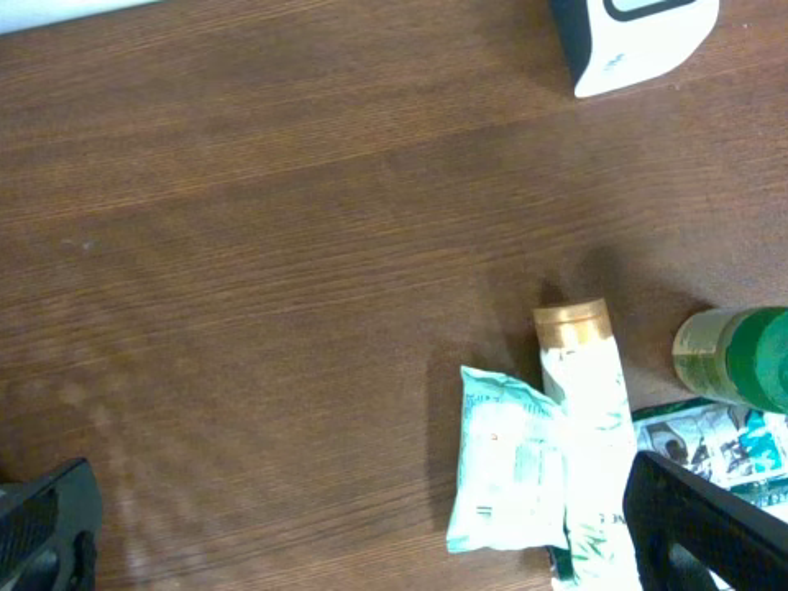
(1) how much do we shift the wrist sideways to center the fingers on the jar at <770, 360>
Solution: Maybe 24.1 cm to the right.
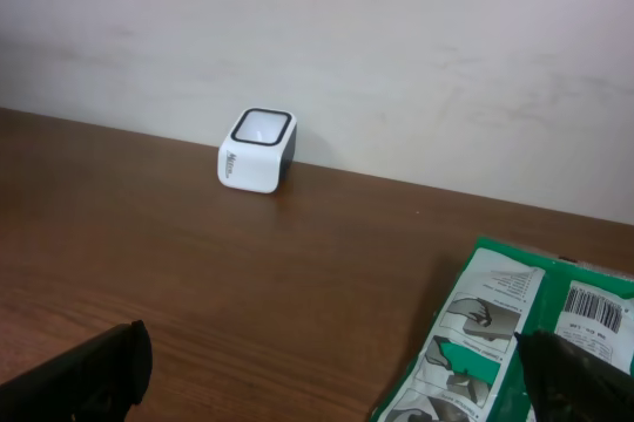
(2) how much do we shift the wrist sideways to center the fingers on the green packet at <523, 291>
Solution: Maybe 15.9 cm to the right.
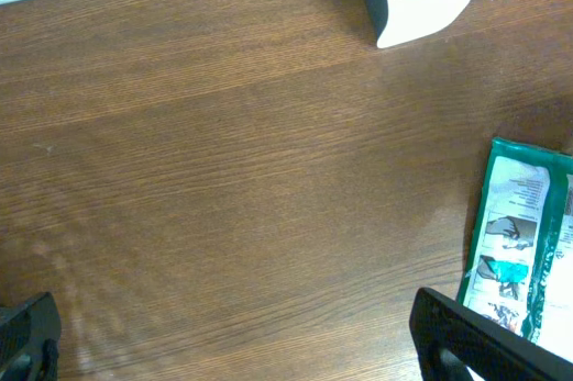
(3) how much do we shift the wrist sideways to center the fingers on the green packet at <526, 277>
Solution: Maybe 31.1 cm to the right.
